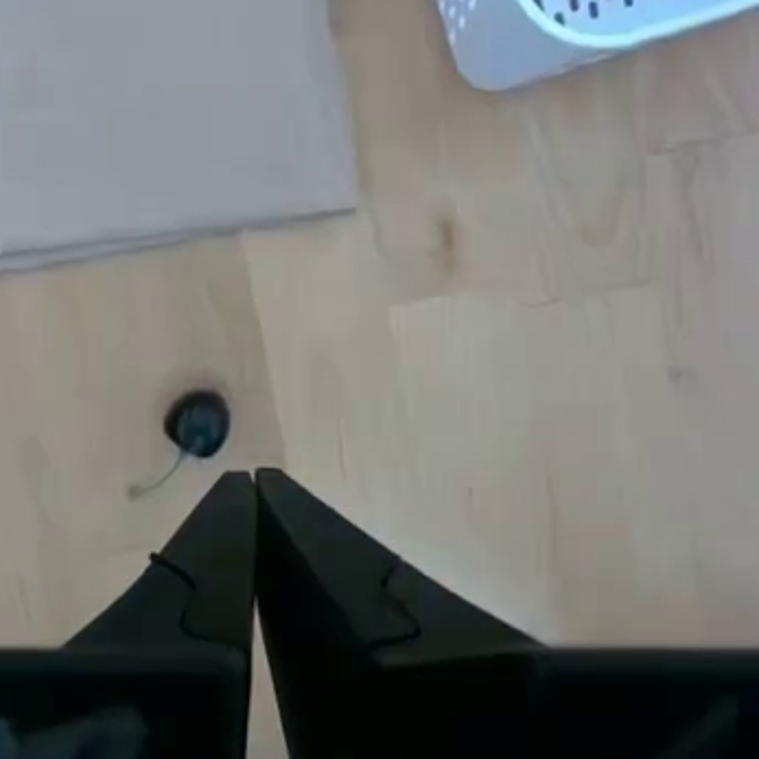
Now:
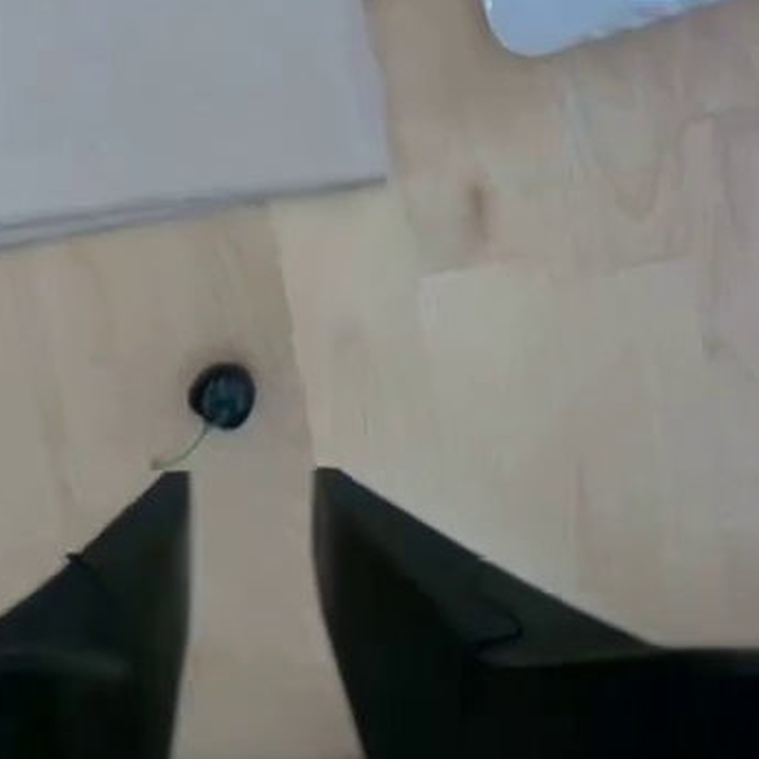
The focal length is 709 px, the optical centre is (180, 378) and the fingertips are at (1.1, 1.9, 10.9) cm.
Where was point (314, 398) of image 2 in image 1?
[288, 425]
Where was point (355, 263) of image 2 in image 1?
[326, 292]
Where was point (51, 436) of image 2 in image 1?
[30, 464]
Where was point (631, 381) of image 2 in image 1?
[597, 407]
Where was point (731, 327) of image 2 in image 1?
[693, 353]
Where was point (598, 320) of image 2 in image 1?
[565, 347]
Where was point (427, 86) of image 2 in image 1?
[394, 117]
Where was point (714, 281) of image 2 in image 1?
[677, 308]
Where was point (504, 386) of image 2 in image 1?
[474, 412]
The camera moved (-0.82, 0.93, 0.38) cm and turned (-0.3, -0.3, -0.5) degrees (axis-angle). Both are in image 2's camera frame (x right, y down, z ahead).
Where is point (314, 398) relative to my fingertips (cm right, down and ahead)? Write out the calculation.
Same point in image 1: (288, 425)
Lens distortion: small
With the camera's turn undone = (288, 425) rotated by (0.3, 0.3, 0.5) degrees = (291, 422)
Shift in y = 422 - 398 = 24 px
Pixels from centre = 422 - 378 = 44 px
Depth = (focal length * move down - pixels from centre * move ahead) / shift = (709 * 0.93 - 44 * 0.38) / 24 = (659.37 - 16.72) / 24 = 642.65 / 24 = 26.8 cm
Right of the camera = (x - centre x) * depth / focal length = (314 - 180) * 26.8 / 709 = 5.1 cm
Down from the camera = (y - centre y) * depth / focal length = (398 - 378) * 26.8 / 709 = 0.8 cm
From the fingertips = (right, down, depth) - fingertips = (5.1, 0.8, 26.8) - (1.1, 1.9, 10.9) = (4.0, -1.1, 15.9) cm
Is that point where the fingertips would close? no
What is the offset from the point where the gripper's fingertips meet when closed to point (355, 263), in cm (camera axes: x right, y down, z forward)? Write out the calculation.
Same point in image 1: (326, 292)
Lens distortion: small
With the camera's turn undone = (326, 292) rotated by (0.3, 0.3, 0.5) degrees = (331, 289)
Shift in y = 289 - 263 = 26 px
Pixels from centre = 289 - 378 = -89 px
Depth = (focal length * move down - pixels from centre * move ahead) / shift = (709 * 0.93 - (-89) * 0.38) / 26 = (659.37 - (-33.82)) / 26 = 693.19 / 26 = 26.7 cm
Right of the camera = (x - centre x) * depth / focal length = (355 - 180) * 26.7 / 709 = 6.6 cm
Down from the camera = (y - centre y) * depth / focal length = (263 - 378) * 26.7 / 709 = -4.3 cm
From the fingertips = (right, down, depth) - fingertips = (6.6, -4.3, 26.7) - (1.1, 1.9, 10.9) = (5.5, -6.2, 15.8) cm
Is that point where the fingertips would close? no
